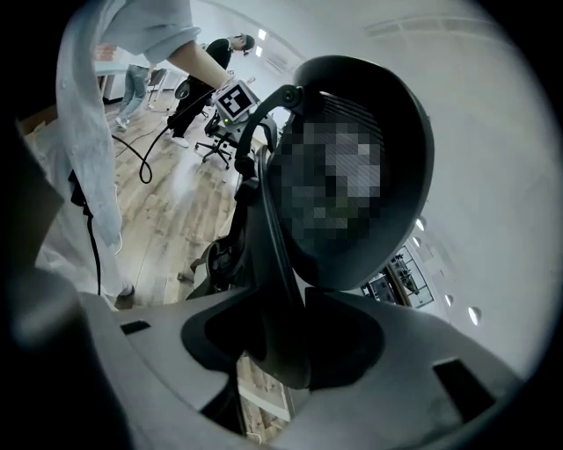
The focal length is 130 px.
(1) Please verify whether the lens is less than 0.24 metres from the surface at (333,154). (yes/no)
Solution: yes
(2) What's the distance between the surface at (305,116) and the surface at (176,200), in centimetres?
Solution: 141.9 centimetres
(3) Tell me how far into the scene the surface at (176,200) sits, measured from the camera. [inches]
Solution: 42.0 inches
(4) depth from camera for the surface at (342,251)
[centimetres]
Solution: 9.8 centimetres
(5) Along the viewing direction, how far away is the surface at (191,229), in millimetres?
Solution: 1032 millimetres
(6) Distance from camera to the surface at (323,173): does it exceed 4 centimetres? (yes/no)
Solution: yes
